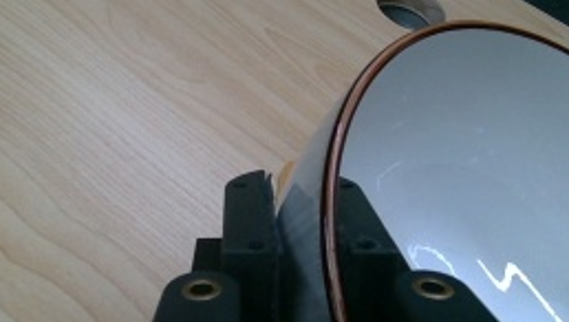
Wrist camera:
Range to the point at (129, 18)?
10.6 inches
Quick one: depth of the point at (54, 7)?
10.3 inches
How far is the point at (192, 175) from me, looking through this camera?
8.6 inches
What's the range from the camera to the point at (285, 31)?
11.5 inches
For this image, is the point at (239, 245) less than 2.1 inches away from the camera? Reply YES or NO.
NO
